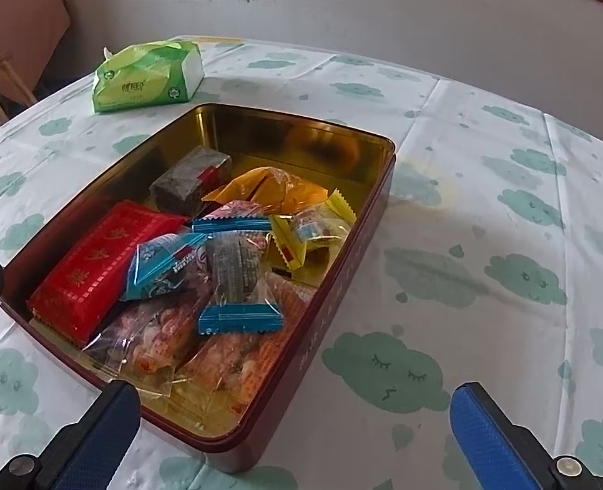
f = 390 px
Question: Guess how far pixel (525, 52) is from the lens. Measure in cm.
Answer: Maybe 89.6 centimeters.

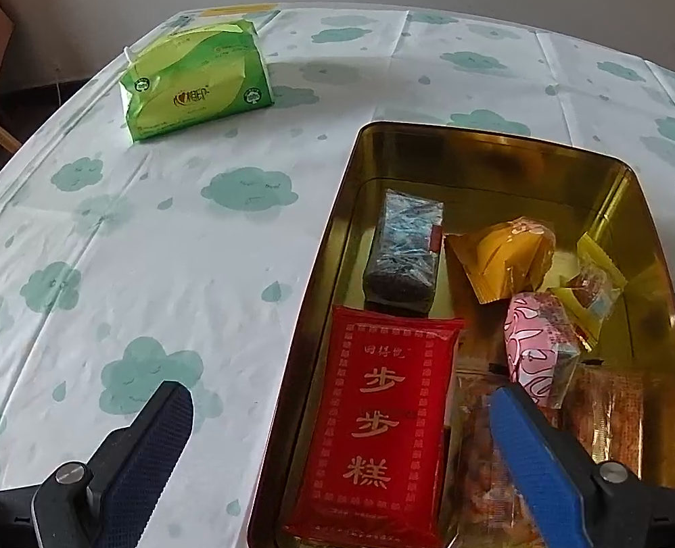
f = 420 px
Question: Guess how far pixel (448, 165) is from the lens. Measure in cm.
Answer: Maybe 25.1 centimeters.

